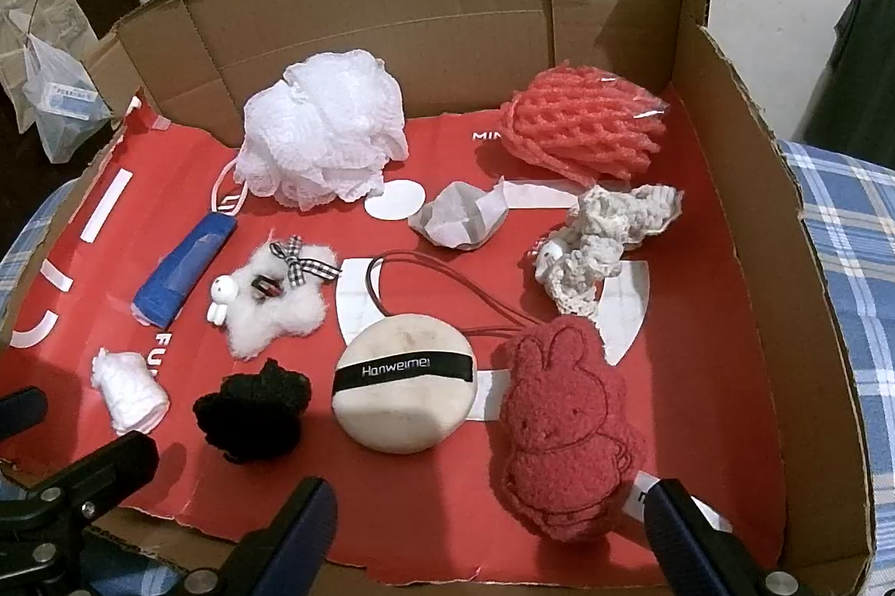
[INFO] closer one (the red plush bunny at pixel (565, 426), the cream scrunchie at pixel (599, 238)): the red plush bunny
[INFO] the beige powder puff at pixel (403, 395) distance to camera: 0.16 metres
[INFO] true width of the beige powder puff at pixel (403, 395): 0.05 metres
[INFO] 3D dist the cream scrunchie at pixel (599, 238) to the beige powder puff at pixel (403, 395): 0.09 metres
